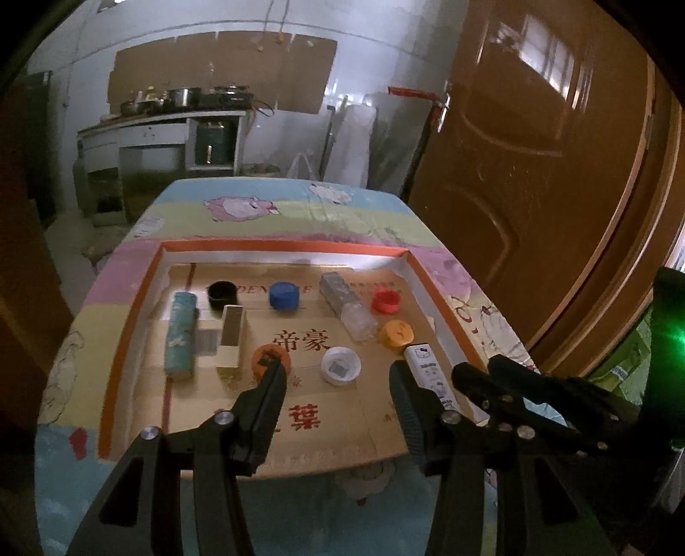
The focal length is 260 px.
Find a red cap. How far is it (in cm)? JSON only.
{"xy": [386, 300], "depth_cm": 27.0}
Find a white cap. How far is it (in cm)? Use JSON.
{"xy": [341, 362], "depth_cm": 21.2}
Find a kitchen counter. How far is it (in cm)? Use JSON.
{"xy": [171, 124], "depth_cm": 102.0}
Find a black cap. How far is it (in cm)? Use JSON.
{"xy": [221, 292], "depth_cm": 23.1}
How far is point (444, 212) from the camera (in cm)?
87.3
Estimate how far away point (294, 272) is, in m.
0.291
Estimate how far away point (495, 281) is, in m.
0.638
